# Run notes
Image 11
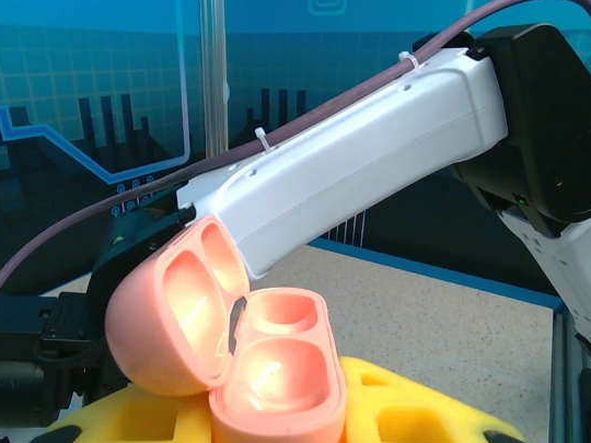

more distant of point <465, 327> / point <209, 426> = point <465, 327>
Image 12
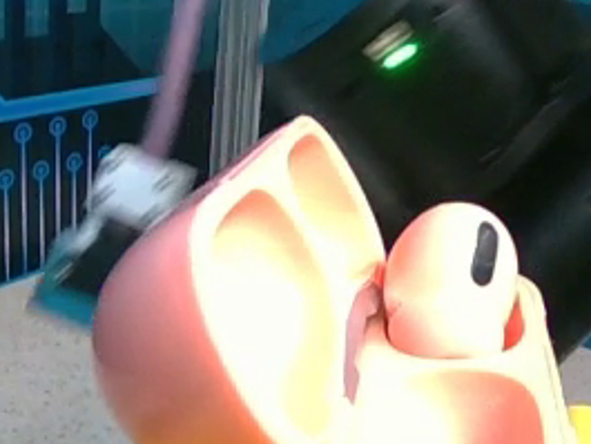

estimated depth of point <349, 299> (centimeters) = 8.8
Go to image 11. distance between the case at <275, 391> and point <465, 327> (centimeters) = 62.0
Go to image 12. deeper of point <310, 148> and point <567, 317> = point <567, 317>
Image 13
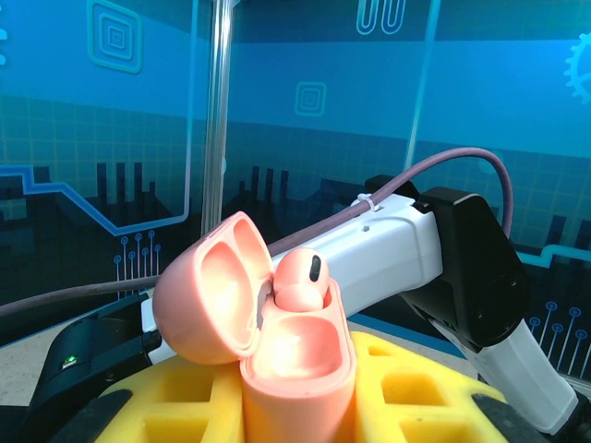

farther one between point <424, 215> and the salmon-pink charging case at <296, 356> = point <424, 215>
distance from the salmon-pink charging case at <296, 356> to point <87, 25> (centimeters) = 77.3
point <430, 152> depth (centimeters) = 73.1
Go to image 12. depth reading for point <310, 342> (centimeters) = 7.8
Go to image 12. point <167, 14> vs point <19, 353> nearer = point <19, 353>
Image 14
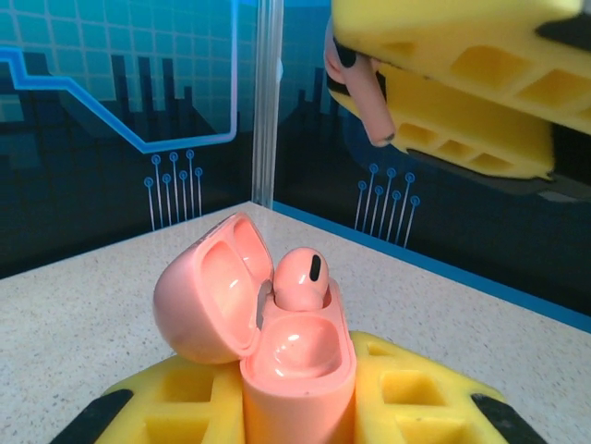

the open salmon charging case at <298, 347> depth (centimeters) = 6.9
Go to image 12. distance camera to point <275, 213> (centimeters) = 8.1
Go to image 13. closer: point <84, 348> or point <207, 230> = point <84, 348>
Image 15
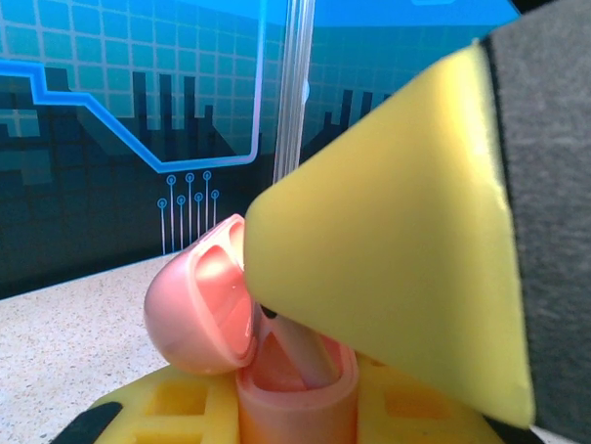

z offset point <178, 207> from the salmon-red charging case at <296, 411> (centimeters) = 62.8
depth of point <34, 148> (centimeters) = 49.5
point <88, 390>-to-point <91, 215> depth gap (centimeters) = 20.6
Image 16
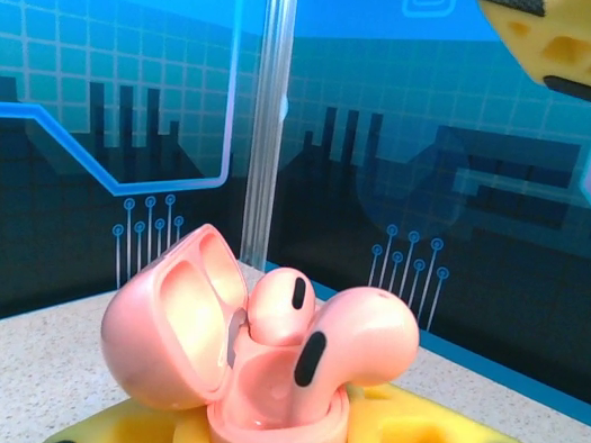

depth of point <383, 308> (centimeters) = 6.7
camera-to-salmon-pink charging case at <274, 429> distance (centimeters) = 6.2
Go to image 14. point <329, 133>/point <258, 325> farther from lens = point <329, 133>
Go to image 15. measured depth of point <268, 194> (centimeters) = 5.4
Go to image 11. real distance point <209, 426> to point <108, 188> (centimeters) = 78.6
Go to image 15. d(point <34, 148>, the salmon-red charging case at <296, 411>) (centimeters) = 57.2
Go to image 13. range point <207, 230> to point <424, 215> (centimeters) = 85.0
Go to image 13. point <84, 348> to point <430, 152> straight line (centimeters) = 70.0
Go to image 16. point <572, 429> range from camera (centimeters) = 47.9
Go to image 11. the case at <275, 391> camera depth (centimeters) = 7.0
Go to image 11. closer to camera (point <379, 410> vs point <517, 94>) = point <379, 410>
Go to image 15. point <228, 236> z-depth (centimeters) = 8.4
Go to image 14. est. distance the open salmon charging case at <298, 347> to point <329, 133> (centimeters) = 69.5
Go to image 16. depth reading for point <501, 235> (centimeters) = 58.9
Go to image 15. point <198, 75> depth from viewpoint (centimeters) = 63.3
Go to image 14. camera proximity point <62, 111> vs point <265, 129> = point <62, 111>
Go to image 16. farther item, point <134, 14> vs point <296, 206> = point <296, 206>
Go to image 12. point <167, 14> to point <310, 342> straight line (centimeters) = 86.5
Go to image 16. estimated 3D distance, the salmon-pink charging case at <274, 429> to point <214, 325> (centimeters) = 2.1
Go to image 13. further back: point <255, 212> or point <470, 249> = point <255, 212>
